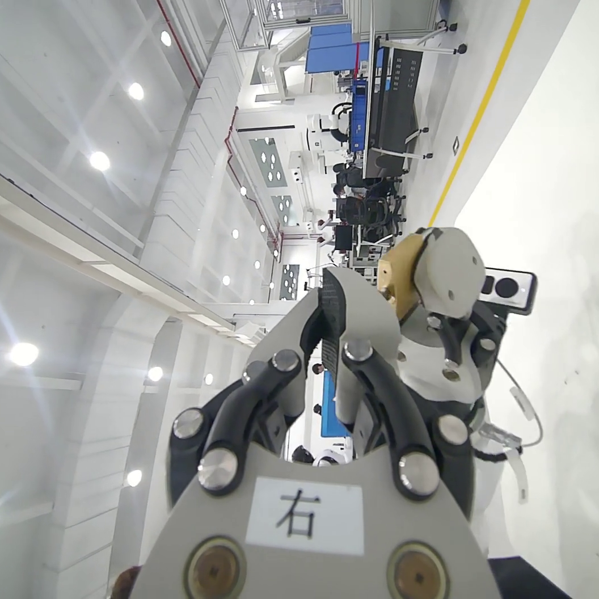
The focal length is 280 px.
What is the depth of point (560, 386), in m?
0.318
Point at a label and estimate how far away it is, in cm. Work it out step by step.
Location: (293, 514)
Edges: (250, 510), (363, 521)
Size in pixels = √((363 − 250)² + (521 − 510)²) = 114 px
Physical size ≈ 2.4 cm
Depth = focal length × physical size ÷ size in pixels = 280 × 2.4 ÷ 114 = 5.9 cm
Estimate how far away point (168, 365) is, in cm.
481.0
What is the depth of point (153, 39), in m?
4.190
